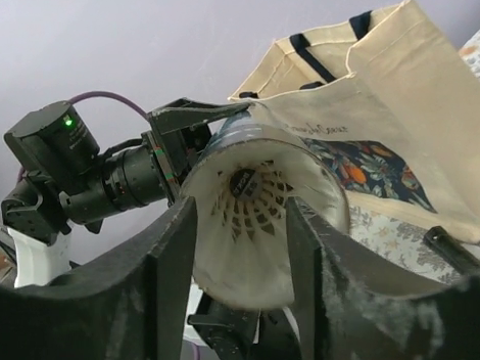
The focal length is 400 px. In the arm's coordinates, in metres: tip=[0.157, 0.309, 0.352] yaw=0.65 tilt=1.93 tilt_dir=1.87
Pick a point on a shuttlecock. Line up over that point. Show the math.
Shuttlecock: pixel (244, 198)
Going straight down, the gripper lands: below the image
Gap right in the image ≈ -0.005 m
Gap up in the image ≈ 0.026 m
Image right, in the arm's axes = (cos(yaw), sin(yaw)) = (cos(0.65), sin(0.65)) = (0.796, 0.605)
Image up, in the arm's axes = (-sin(yaw), cos(yaw)) = (-0.605, 0.796)
Move = gap right · image right + gap up · image up = -0.005 · (0.796, 0.605) + 0.026 · (-0.605, 0.796) = (-0.020, 0.018) m
Target = tip + move = (0.157, 0.309) + (-0.020, 0.018) = (0.137, 0.327) m
Length of the move = √((-0.020)² + 0.018²) = 0.027 m
Lined up already (within 0.02 m)? 0.027 ≥ 0.02, so no
